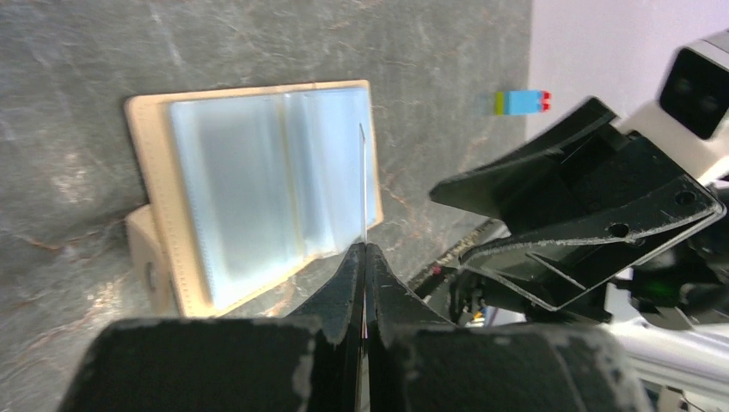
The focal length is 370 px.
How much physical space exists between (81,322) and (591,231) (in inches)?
8.89

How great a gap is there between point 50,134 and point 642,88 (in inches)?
29.34

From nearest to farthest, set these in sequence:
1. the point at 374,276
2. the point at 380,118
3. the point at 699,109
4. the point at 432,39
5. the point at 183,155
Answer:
the point at 374,276, the point at 183,155, the point at 699,109, the point at 380,118, the point at 432,39

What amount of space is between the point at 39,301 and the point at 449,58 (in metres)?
0.361

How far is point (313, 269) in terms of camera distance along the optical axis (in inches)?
9.32

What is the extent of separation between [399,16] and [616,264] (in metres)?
0.230

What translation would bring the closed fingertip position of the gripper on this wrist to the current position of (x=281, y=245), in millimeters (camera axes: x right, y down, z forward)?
(-47, 2, 55)

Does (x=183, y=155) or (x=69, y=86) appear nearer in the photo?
(x=69, y=86)

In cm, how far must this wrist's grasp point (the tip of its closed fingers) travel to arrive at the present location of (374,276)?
4.1

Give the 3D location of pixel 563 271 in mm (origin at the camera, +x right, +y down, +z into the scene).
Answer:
(109, 36, 210)

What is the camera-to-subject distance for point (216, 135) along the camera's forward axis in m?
0.169

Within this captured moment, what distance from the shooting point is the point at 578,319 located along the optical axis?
41.1 cm

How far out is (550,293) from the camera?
224 mm

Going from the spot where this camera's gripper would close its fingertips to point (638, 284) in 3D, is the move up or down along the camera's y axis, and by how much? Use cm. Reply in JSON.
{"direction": "down", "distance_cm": 4.4}

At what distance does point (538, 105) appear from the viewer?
517 millimetres

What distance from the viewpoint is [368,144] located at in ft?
0.868

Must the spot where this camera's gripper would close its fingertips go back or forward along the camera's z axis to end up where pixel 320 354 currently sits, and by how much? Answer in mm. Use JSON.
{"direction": "back", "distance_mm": 111}

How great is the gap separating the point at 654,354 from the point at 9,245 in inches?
32.87

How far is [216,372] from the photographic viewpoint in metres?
0.031

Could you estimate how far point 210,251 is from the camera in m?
0.172

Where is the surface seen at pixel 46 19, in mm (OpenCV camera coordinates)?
(-104, -60, 118)

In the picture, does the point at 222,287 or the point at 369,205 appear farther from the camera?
the point at 369,205

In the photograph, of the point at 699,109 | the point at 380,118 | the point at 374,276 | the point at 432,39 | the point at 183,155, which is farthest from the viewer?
the point at 432,39

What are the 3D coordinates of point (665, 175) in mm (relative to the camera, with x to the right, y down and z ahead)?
(161, -18, 201)

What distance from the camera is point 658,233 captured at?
0.191 meters

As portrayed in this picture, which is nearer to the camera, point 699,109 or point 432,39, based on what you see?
point 699,109

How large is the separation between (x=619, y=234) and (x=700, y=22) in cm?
58.3
